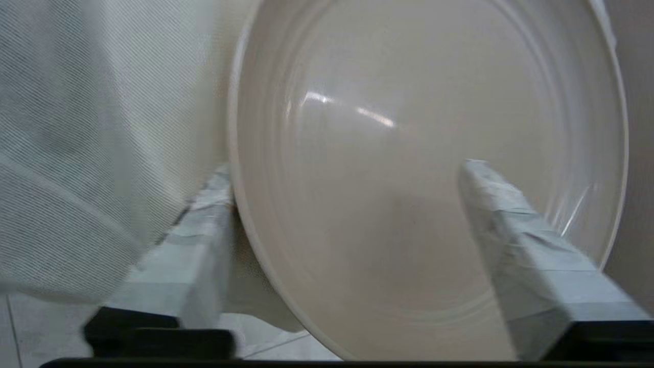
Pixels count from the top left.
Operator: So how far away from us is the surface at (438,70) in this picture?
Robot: It's 16.5 centimeters away.
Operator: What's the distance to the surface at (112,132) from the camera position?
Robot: It's 11.9 centimeters away.
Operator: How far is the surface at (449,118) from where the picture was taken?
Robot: Estimated at 17.3 centimeters.
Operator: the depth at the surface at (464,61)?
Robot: Depth: 17.0 centimeters.
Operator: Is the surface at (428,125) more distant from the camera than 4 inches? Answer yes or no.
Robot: Yes
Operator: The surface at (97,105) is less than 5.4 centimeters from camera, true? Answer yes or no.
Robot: No
